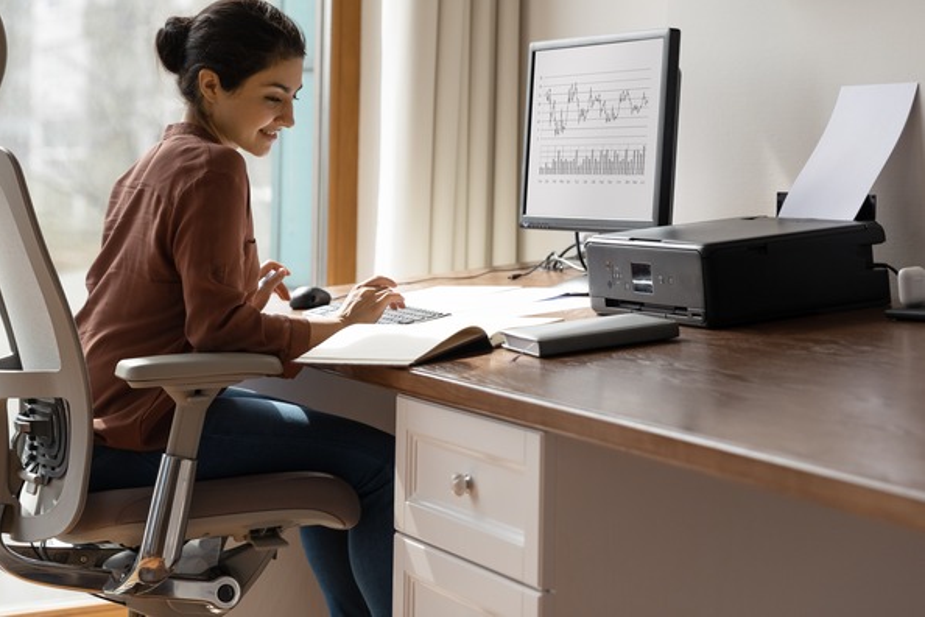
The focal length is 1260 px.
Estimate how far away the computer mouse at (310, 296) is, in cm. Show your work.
Endpoints: (289, 303), (330, 294)
Real size ≈ 7.2 cm
Size in pixels = √((330 − 289)² + (303 − 294)²) = 42 px
Depth = focal length × real size ÷ size in pixels = 1260 × 7.2 ÷ 42 = 216.0 cm
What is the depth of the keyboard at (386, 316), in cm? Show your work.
Endpoints: (305, 312), (448, 316)
Real size ≈ 21.0 cm
Size in pixels = √((448 − 305)² + (316 − 312)²) = 143 px
Depth = focal length × real size ÷ size in pixels = 1260 × 21.0 ÷ 143 = 185.0 cm
